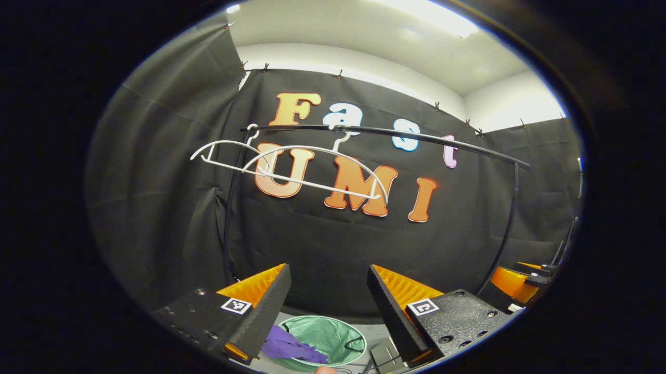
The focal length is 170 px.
What distance is point (433, 127) from the camera at?
[A] 86.4 centimetres
[B] 237.9 centimetres
[C] 52.1 centimetres
[D] 143.3 centimetres
A
Estimate how far point (316, 162) lies from point (411, 291) in the physical scene.
[A] 85.3 centimetres
[B] 28.7 centimetres
[C] 49.5 centimetres
[D] 147.1 centimetres
A
How far away from the viewer does point (383, 74) sit?
[A] 27.3 centimetres
[B] 41.3 centimetres
[C] 94.5 centimetres
[D] 62.4 centimetres
C
I need to know which is nearer the camera, point (411, 291) or point (305, 176).
[A] point (305, 176)
[B] point (411, 291)
B
